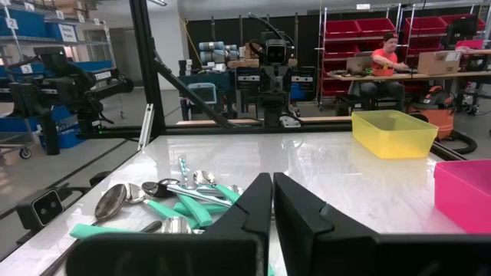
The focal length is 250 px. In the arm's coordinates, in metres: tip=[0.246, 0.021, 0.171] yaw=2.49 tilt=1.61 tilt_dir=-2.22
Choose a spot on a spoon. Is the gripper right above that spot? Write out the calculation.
Spoon: at (110, 204)
Spot straight below the gripper: below the image
Gap right in the image ≈ -0.238 m
Gap up in the image ≈ 0.241 m
Image right, in the arm's axes = (cos(yaw), sin(yaw)) = (cos(2.49), sin(2.49)) = (-0.795, 0.606)
Image up, in the arm's axes = (-sin(yaw), cos(yaw)) = (-0.606, -0.795)
Move = gap right · image right + gap up · image up = -0.238 · (-0.795, 0.606) + 0.241 · (-0.606, -0.795) = (0.043, -0.336) m
Goal = tip + move = (0.246, 0.021) + (0.043, -0.336) = (0.289, -0.315) m
Length of the move = √(0.043² + (-0.336)²) = 0.339 m
Lined up (within 0.02 m)? 0.339 ≥ 0.02, so no
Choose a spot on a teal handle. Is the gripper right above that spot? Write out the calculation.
Teal handle: at (195, 207)
Spot straight below the gripper: below the image
Gap right in the image ≈ -0.096 m
Gap up in the image ≈ 0.218 m
Image right, in the arm's axes = (cos(yaw), sin(yaw)) = (cos(2.49), sin(2.49)) = (-0.795, 0.606)
Image up, in the arm's axes = (-sin(yaw), cos(yaw)) = (-0.606, -0.795)
Move = gap right · image right + gap up · image up = -0.096 · (-0.795, 0.606) + 0.218 · (-0.606, -0.795) = (-0.056, -0.231) m
Goal = tip + move = (0.246, 0.021) + (-0.056, -0.231) = (0.190, -0.210) m
Length of the move = √((-0.056)² + (-0.231)²) = 0.238 m
Lined up (within 0.02 m)? 0.238 ≥ 0.02, so no
